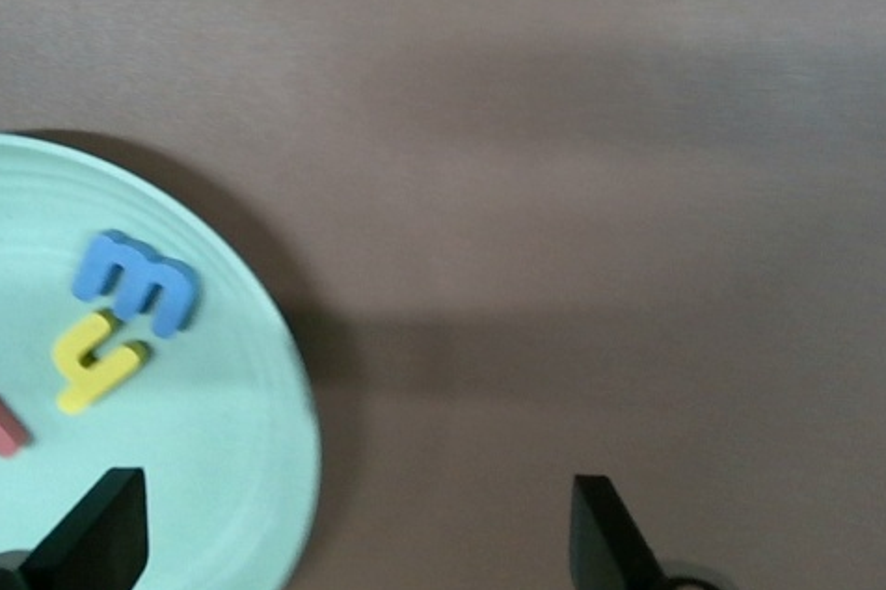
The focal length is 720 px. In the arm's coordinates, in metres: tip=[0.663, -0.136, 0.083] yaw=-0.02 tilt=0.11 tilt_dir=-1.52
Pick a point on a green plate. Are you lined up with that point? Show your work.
Green plate: at (254, 527)
Going straight down, the gripper lands at: (374, 367)
Offset right in the picture ≈ -0.042 m
Offset up in the picture ≈ -0.054 m
Picture right, in the arm's axes = (cos(yaw), sin(yaw)) = (cos(-0.02), sin(-0.02)) = (1.000, -0.020)
Picture up, in the arm's axes = (-sin(yaw), cos(yaw)) = (0.020, 1.000)
Move = offset right × picture right + offset up × picture up = -0.042 × (1.000, -0.020) + (-0.054) × (0.020, 1.000) = (-0.043, -0.053) m
New position = tip + move = (0.663, -0.136) + (-0.043, -0.053) = (0.620, -0.189) m
Distance to move = √((-0.043)² + (-0.053)²) = 0.068 m
Lined up (within 0.02 m)? 0.068 ≥ 0.02, so no
